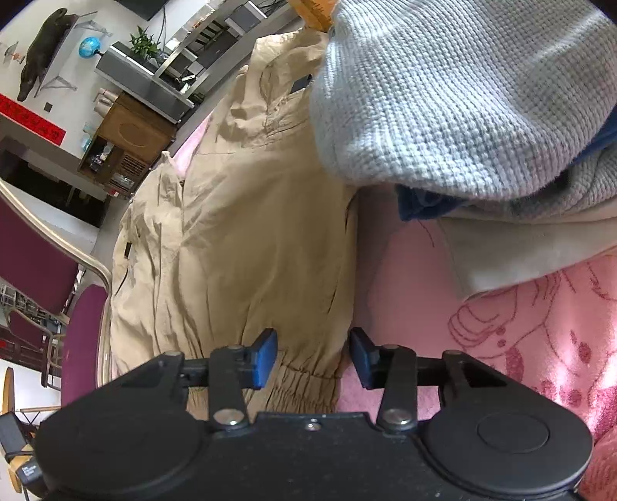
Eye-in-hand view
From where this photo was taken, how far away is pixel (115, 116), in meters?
About 1.50 meters from the camera.
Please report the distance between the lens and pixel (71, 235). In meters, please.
I'd estimate 2.42 meters.
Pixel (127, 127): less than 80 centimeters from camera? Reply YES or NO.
NO.
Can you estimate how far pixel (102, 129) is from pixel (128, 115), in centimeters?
Approximately 24 centimeters.
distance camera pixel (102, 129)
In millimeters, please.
1532 millimeters.
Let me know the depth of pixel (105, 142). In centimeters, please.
The camera is 167 centimeters from pixel (105, 142).
